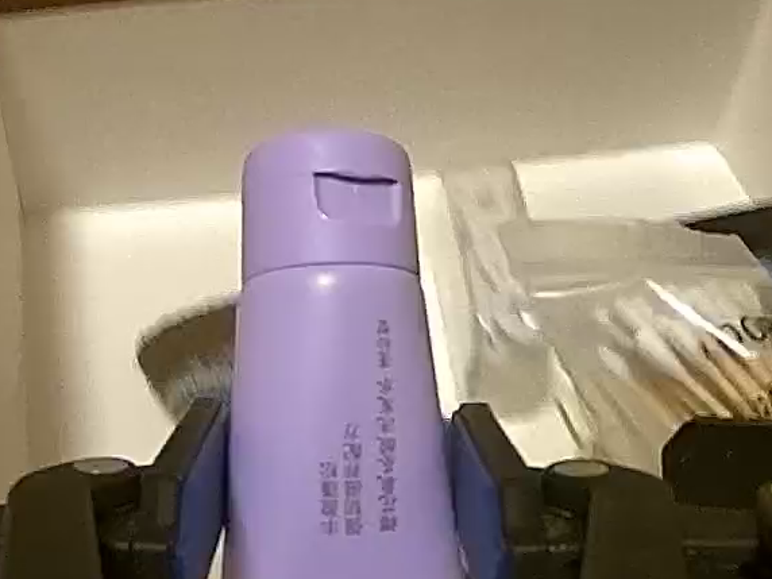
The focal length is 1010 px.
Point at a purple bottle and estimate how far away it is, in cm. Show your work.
Location: (336, 429)
Endpoints: (230, 416), (442, 416)
Apparent size = 442 − 230 = 212 px
Actual size ≈ 3.0 cm
Depth = focal length × actual size ÷ apparent size = 1010 × 3.0 ÷ 212 = 14.3 cm
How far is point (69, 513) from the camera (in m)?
0.092
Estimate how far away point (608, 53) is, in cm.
43.3
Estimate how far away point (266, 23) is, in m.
0.382
